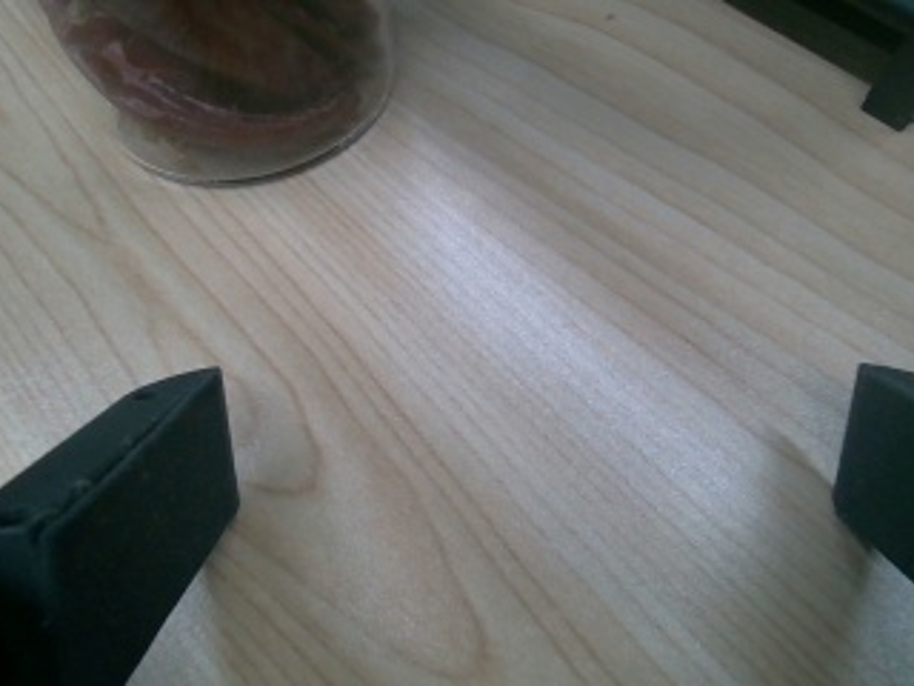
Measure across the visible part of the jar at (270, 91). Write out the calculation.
Actual size: about 5.3 cm
Opposite edges: (101, 91), (387, 91)
Size in the image = 387 - 101 = 286 px
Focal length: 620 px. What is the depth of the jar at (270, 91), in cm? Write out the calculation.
Distance from the camera = focal length * actual size / size in the image = 620 * 5.3 / 286 = 11.5 cm
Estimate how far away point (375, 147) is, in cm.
12.9
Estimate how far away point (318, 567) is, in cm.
9.1
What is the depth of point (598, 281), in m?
0.114
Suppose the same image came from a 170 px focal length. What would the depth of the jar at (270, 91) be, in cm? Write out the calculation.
Distance from the camera = focal length * actual size / size in the image = 170 * 5.3 / 286 = 3.2 cm
